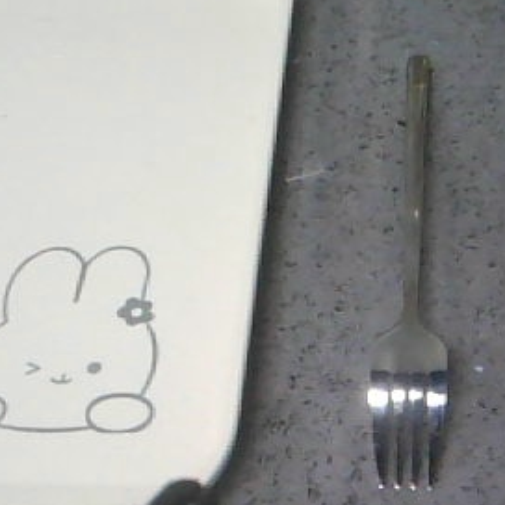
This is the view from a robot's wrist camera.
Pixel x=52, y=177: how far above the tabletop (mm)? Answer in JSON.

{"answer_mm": 0}

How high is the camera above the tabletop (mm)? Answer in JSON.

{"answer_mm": 257}

